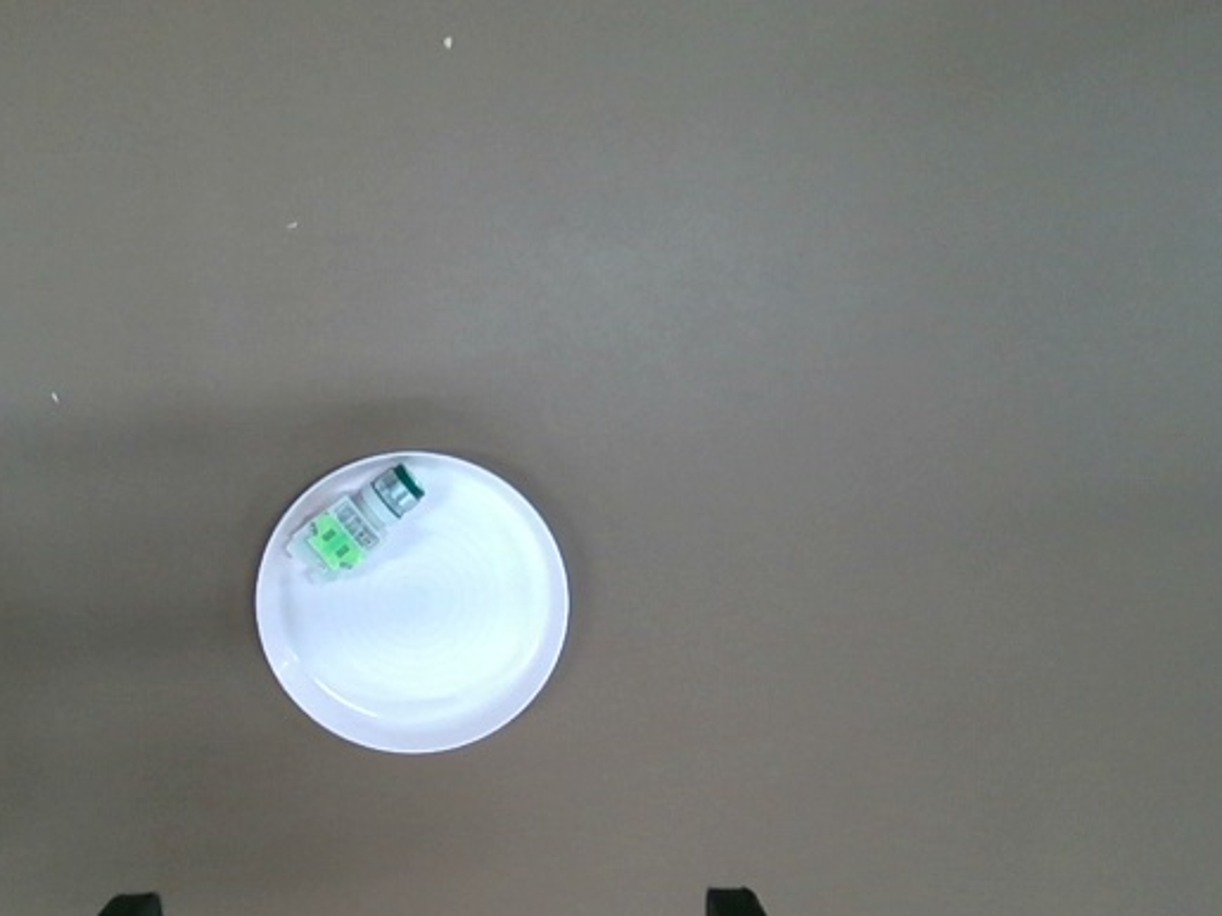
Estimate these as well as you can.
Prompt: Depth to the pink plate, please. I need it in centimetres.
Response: 56.2 cm

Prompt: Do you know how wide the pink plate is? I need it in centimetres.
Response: 18.6 cm

